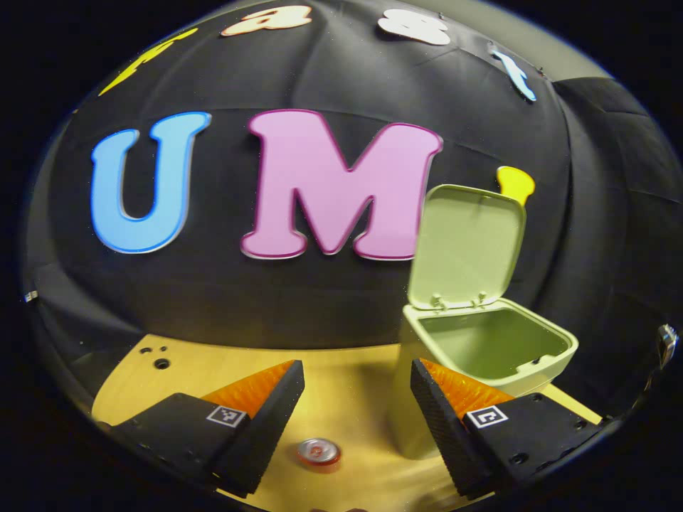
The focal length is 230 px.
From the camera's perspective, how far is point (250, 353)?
533mm

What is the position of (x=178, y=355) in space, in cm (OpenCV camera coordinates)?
(-46.0, 30.4, 45.4)

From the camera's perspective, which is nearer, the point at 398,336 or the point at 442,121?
the point at 442,121

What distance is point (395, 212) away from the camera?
0.410 metres

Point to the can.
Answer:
[319,451]

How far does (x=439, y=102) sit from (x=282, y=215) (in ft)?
1.390

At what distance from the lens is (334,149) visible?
1.177ft

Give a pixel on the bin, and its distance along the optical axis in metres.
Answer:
[488,348], 0.298 metres

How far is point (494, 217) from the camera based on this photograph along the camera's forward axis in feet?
0.874

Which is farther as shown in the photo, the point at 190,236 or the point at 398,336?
the point at 398,336

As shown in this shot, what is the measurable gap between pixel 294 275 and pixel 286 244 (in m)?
0.073

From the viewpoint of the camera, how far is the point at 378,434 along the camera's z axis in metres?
0.290

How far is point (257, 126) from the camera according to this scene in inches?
12.73

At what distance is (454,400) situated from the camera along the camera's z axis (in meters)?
0.081

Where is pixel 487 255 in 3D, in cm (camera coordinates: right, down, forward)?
(21.3, -0.2, 28.4)

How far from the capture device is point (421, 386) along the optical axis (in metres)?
0.113

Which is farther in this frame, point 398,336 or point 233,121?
point 398,336

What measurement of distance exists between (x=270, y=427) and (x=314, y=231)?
359 millimetres

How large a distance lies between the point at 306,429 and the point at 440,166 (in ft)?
2.089
